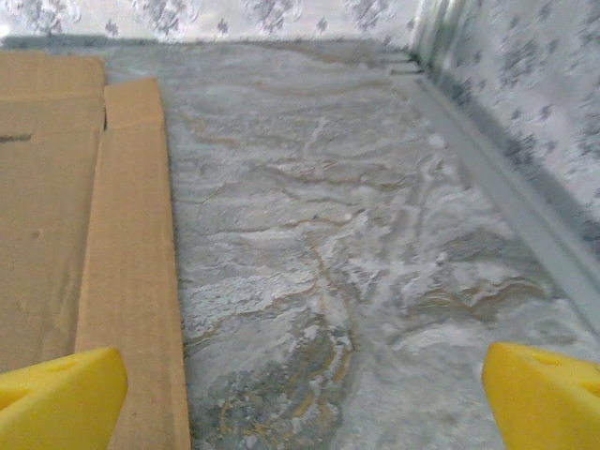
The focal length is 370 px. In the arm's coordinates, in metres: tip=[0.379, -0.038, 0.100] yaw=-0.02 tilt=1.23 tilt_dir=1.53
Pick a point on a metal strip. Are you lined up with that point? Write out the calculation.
Metal strip: at (506, 187)
Where the gripper would land, going straight down: (293, 448)
Gap right in the picture ≈ 0.165 m
Gap up in the picture ≈ 0.179 m
Picture right, in the arm's axes = (cos(yaw), sin(yaw)) = (cos(-0.02), sin(-0.02)) = (1.000, -0.020)
Picture up, in the arm's axes = (-sin(yaw), cos(yaw)) = (0.020, 1.000)
Move = gap right * picture right + gap up * picture up = 0.165 * (1.000, -0.020) + 0.179 * (0.020, 1.000) = (0.169, 0.176) m
New position = tip + move = (0.379, -0.038) + (0.169, 0.176) = (0.548, 0.138) m
Length of the move = sqrt(0.169^2 + 0.176^2) = 0.244 m
Lined up (within 0.02 m)? 0.244 >= 0.02, so no
